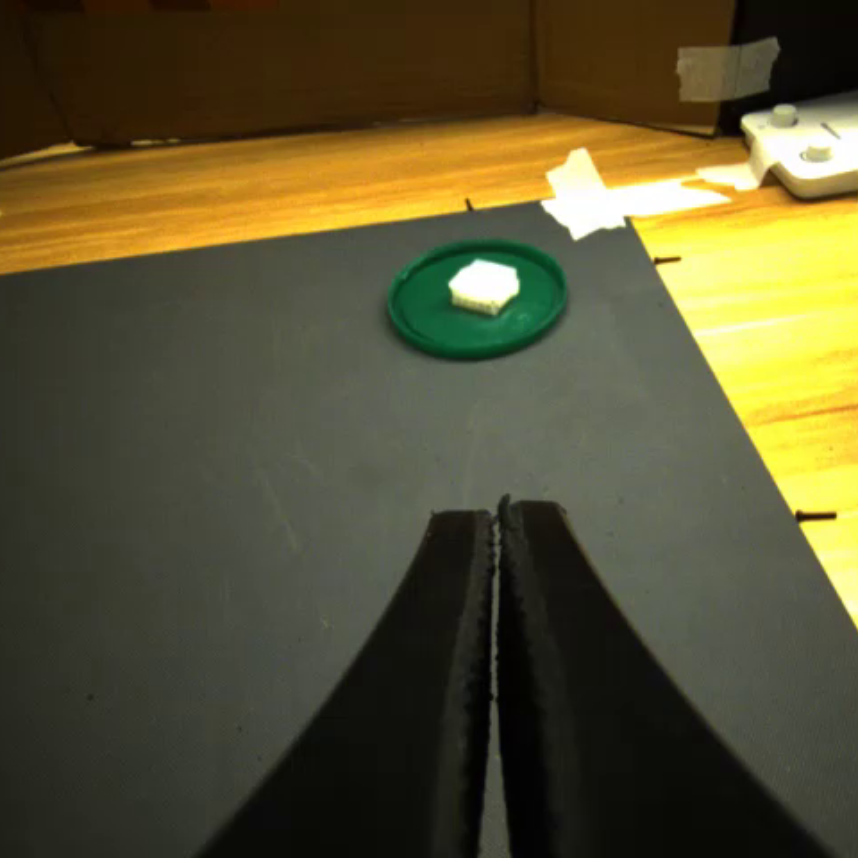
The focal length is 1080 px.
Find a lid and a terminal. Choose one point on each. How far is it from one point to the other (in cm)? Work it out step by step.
Lid: at (535, 299), depth ≈ 42.1 cm
Terminal: at (483, 285), depth ≈ 42.2 cm
Difference across the image ≈ 2.1 cm
Depth difference = 42.2 − 42.1 = 0.1 cm
Distance = √(difference across the image² + depth difference²) = √(2.1² + 0.1²) = 2.1 cm
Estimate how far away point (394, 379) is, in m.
0.402
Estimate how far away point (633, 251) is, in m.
0.446
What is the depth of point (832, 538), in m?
0.327
